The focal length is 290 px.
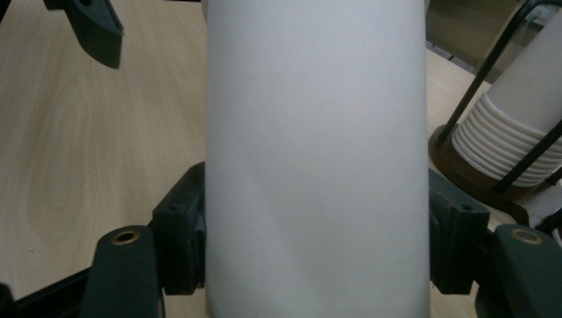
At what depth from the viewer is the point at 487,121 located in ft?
0.727

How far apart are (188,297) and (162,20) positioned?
0.383 m

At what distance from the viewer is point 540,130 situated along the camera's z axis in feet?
0.647

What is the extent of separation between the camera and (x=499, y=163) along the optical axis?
0.220 meters

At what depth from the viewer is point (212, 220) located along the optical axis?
62mm

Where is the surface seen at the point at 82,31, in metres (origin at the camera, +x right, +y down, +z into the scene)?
(-0.061, -0.039, 0.088)

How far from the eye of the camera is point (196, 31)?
0.386 metres

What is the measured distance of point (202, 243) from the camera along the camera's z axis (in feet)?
0.213

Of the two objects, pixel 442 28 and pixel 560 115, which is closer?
pixel 560 115

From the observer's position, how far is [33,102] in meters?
0.222

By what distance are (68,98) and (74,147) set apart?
0.215 feet

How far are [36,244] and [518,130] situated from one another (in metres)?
0.305

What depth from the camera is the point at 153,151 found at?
205 mm

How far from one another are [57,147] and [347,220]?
0.215 m

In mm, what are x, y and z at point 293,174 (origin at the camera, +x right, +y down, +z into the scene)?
(2, 3, 53)

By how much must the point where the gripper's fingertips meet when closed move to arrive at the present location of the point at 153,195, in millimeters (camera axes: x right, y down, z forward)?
(-87, 16, 64)

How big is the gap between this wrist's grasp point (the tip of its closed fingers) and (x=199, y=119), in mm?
155

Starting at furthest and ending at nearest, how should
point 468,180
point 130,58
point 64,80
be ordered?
point 130,58 → point 64,80 → point 468,180

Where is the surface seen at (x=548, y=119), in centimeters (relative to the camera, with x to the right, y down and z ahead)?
(18.1, -2.6, 19.3)

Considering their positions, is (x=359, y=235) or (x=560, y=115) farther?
(x=560, y=115)

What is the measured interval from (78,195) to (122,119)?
7.7 cm

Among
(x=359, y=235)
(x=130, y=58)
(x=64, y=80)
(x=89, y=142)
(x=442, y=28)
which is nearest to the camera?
(x=359, y=235)

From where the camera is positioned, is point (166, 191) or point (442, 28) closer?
point (166, 191)

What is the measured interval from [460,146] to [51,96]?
13.45 inches

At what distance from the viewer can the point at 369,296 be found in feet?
0.175

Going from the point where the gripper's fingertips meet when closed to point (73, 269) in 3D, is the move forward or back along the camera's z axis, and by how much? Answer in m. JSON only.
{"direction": "forward", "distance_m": 0.024}

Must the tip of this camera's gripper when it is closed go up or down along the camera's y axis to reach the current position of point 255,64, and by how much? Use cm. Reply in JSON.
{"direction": "up", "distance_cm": 2.5}
